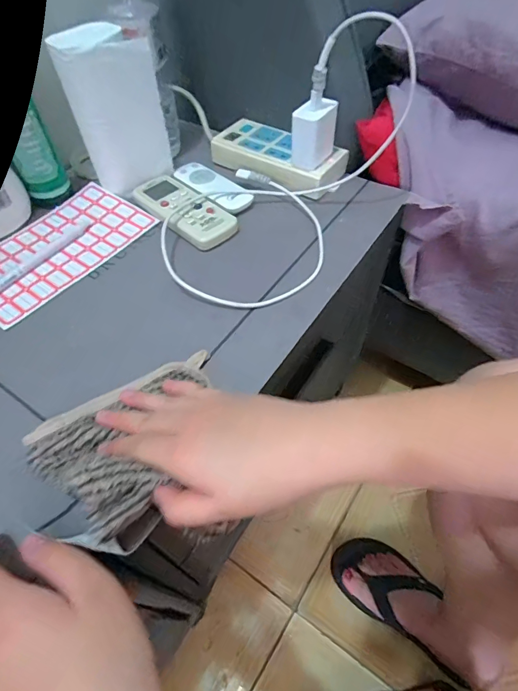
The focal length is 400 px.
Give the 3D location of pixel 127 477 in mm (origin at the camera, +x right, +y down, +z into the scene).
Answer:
(-81, 80, 242)

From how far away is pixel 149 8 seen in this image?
0.418 metres

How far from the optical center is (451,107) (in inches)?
21.06

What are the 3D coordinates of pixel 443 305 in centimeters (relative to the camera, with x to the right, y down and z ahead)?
(27.0, -5.8, 57.8)

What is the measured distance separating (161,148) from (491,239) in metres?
0.409

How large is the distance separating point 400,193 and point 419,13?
23.8 cm

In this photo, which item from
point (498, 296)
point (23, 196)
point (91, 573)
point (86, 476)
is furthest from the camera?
point (498, 296)

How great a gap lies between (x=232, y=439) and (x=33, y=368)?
21.3 centimetres

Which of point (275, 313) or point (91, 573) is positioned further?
point (275, 313)

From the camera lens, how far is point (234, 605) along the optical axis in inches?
24.81

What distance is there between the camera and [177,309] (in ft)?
1.266

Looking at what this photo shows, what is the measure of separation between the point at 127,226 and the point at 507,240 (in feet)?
1.471

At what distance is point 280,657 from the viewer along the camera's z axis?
610mm

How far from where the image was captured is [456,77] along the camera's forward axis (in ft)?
1.660

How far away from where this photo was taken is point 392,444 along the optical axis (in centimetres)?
23.0

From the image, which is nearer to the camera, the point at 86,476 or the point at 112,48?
the point at 86,476

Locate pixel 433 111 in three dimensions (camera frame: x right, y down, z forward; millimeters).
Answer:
(226, -304, 516)

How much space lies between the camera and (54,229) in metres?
0.447

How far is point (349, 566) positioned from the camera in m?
0.635

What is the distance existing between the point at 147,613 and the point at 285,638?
218 millimetres

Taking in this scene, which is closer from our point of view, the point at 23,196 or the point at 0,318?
the point at 0,318

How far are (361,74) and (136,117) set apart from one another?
0.844 ft

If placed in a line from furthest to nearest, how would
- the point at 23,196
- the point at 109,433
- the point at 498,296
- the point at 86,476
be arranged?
1. the point at 498,296
2. the point at 23,196
3. the point at 109,433
4. the point at 86,476
